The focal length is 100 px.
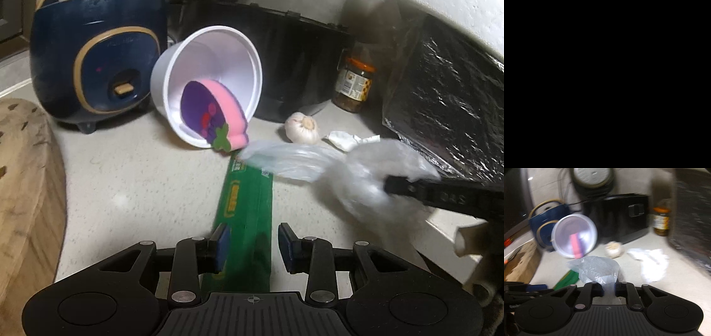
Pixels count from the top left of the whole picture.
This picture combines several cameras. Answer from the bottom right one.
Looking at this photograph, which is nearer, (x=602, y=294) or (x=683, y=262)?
(x=602, y=294)

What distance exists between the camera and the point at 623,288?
0.089 meters

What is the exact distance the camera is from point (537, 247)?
35.4cm

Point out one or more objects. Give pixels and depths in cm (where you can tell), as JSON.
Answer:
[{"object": "clear plastic bag", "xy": [597, 268]}, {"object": "crumpled white tissue", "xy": [653, 266], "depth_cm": 23.7}]

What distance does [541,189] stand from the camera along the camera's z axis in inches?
14.02

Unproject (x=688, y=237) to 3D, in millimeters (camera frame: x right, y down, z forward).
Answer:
(219, -48, 191)

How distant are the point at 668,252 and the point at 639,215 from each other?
158 mm

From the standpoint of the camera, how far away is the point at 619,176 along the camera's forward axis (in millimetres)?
470

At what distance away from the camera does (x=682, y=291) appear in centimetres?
15.8

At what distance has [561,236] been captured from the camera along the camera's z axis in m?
0.315

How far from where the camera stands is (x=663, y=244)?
31.2 cm

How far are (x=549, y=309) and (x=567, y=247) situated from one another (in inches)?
12.55

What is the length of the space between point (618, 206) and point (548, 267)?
32.4 cm

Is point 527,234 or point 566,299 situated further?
point 527,234

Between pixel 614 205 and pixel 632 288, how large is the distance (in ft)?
0.797

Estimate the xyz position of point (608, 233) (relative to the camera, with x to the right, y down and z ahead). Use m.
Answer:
(0.000, -0.072, 0.306)

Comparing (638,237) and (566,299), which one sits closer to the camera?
(566,299)

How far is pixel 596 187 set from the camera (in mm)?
426
